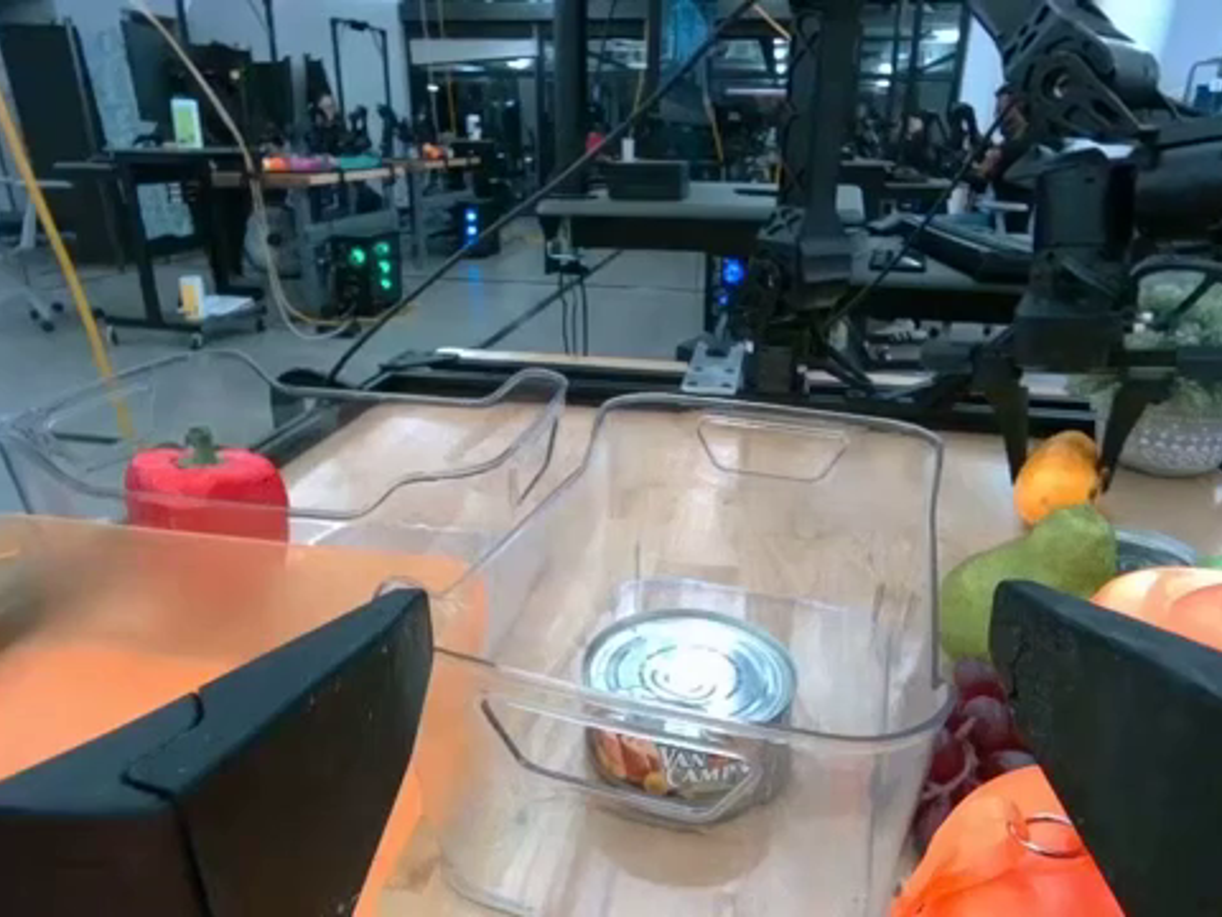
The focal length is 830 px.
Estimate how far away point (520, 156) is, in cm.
448.9
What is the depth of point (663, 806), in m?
0.30
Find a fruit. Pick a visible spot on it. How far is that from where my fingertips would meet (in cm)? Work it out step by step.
Where the fingertips would meet: pixel (710, 613), depth ≈ 11.0 cm
Fruit: pixel (1057, 477), depth ≈ 49.9 cm
Forward = object depth - fingertip depth = 49.9 - 11.0 = 38.9 cm
Right of the fingertips ≈ 24.8 cm
Down from the fingertips ≈ -1.4 cm
Distance = sqrt(forward^2 + right^2 + down^2) = sqrt(38.9^2 + 24.8^2 + (-1.4)^2) = 46.2 cm
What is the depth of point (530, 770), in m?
0.32
